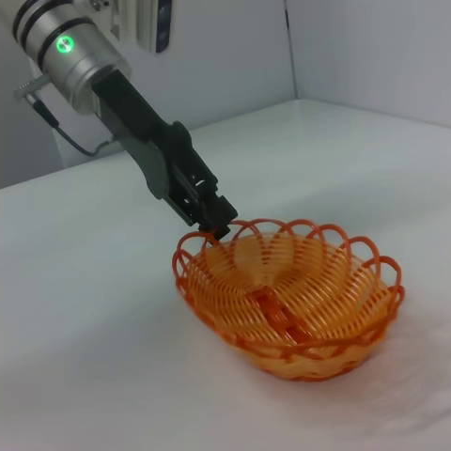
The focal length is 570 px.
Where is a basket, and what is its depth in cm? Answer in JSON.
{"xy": [325, 349], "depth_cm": 30.2}
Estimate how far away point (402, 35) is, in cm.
67.8
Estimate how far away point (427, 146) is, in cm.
61.9
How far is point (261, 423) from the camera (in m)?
0.30
